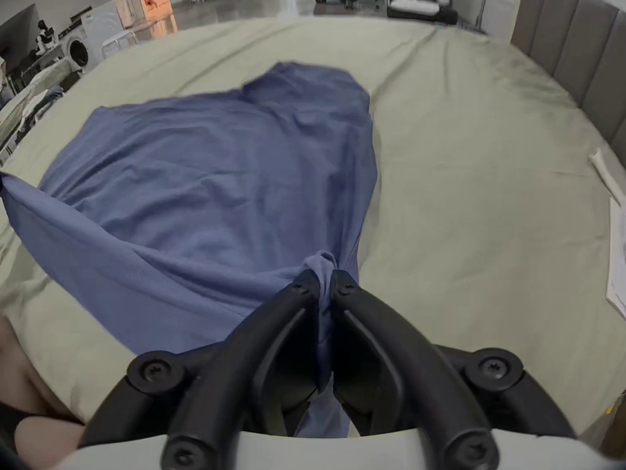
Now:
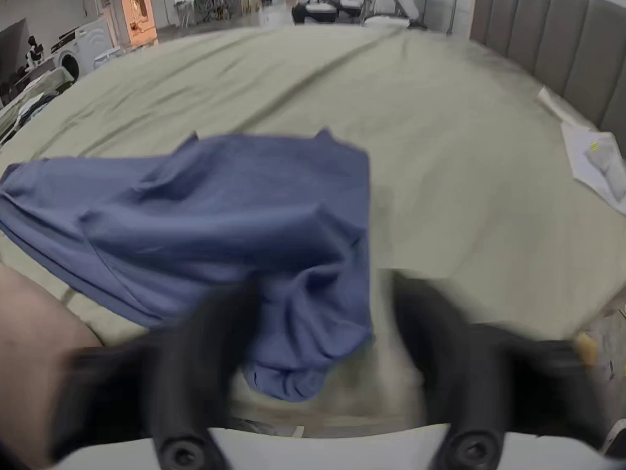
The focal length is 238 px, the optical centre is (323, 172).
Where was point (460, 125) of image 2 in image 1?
[509, 246]
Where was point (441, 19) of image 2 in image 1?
[471, 4]
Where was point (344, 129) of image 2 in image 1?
[369, 274]
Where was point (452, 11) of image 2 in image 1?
out of view
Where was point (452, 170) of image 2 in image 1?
[483, 337]
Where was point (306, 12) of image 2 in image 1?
out of view
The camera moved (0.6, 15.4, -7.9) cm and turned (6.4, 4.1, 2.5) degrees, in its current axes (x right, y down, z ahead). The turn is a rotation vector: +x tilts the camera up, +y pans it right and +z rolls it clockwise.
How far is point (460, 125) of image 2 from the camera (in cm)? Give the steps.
In image 1: (509, 246)
Lens distortion: too large to triangulate
Depth by eye ≈ 27.8 cm
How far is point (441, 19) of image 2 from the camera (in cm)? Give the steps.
In image 1: (471, 4)
Lens distortion: too large to triangulate
Depth by eye ≈ 287.6 cm
